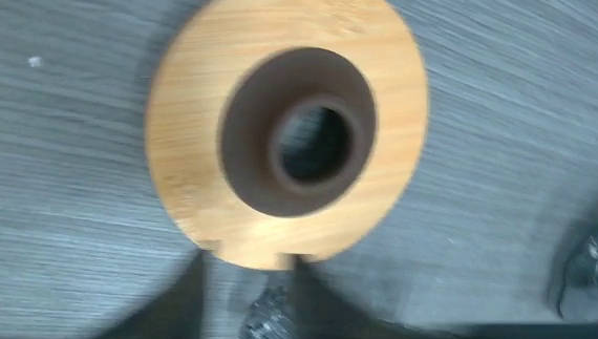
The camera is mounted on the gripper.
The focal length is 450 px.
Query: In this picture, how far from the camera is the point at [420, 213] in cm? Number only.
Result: 24.1
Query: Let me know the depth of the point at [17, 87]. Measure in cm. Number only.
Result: 14.5
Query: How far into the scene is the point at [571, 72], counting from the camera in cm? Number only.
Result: 25.4
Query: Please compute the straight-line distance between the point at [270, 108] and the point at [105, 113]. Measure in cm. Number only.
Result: 6.0
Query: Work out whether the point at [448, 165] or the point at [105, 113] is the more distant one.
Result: point at [448, 165]
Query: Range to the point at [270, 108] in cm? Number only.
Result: 16.9
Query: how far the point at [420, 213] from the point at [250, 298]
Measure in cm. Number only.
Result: 16.3
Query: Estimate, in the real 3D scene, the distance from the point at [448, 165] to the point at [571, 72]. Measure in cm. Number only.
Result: 8.4
